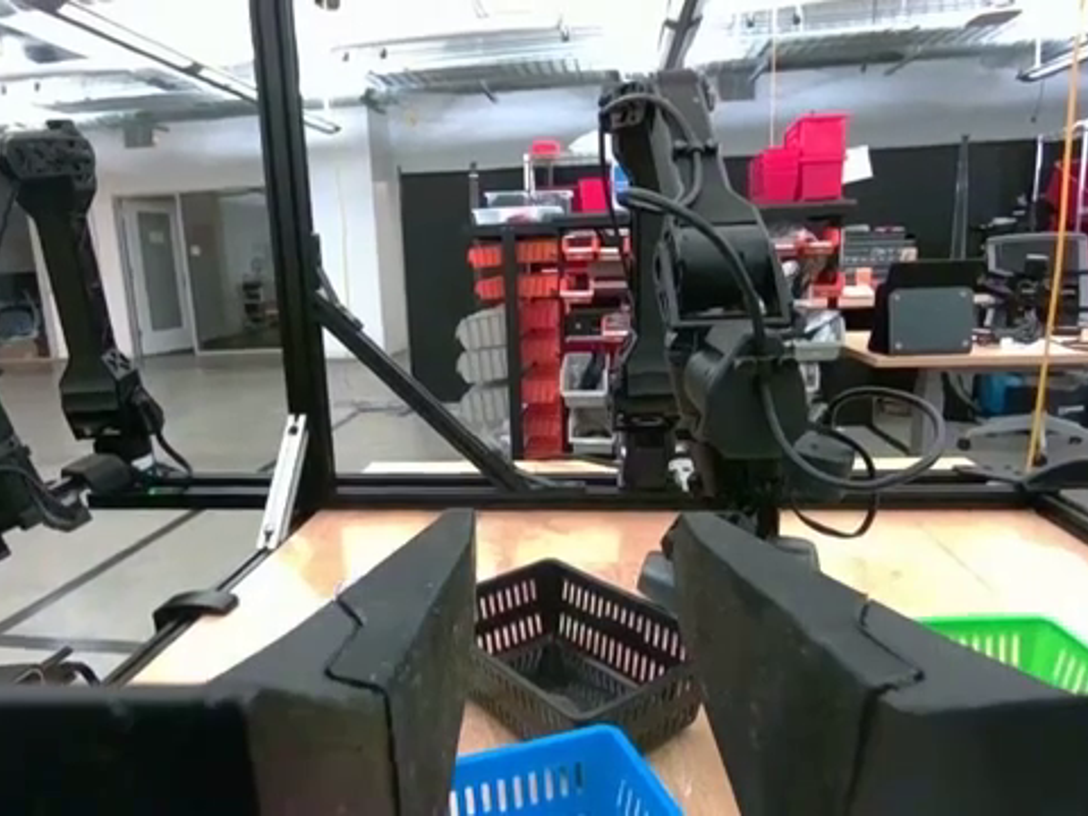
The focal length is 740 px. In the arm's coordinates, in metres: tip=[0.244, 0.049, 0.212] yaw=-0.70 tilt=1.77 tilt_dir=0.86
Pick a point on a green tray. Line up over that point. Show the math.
Green tray: at (1032, 644)
Where the gripper would land: below the image
Error right in the image ≈ 0.261 m
Error up in the image ≈ 0.257 m
Image right, in the arm's axes = (cos(yaw), sin(yaw)) = (cos(-0.70), sin(-0.70)) = (0.765, -0.644)
Image up, in the arm's axes = (-sin(yaw), cos(yaw)) = (0.644, 0.765)
Move = error right × image right + error up × image up = 0.261 × (0.765, -0.644) + 0.257 × (0.644, 0.765) = (0.365, 0.029) m
New position = tip + move = (0.244, 0.049) + (0.365, 0.029) = (0.609, 0.078) m
Distance to move = √(0.365² + 0.029²) = 0.366 m
Lined up before moving (within 0.02 m)? 0.366 ≥ 0.02, so no
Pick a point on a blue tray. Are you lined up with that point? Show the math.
Blue tray: at (565, 774)
Where the gripper would land: below the image
Error right in the image ≈ 0.006 m
Error up in the image ≈ 0.174 m
Image right, in the arm's axes = (cos(yaw), sin(yaw)) = (cos(-0.70), sin(-0.70)) = (0.765, -0.644)
Image up, in the arm's axes = (-sin(yaw), cos(yaw)) = (0.644, 0.765)
Move = error right × image right + error up × image up = 0.006 × (0.765, -0.644) + 0.174 × (0.644, 0.765) = (0.117, 0.129) m
New position = tip + move = (0.244, 0.049) + (0.117, 0.129) = (0.361, 0.178) m
Distance to move = √(0.117² + 0.129²) = 0.174 m
Lined up (within 0.02 m)? 0.174 ≥ 0.02, so no
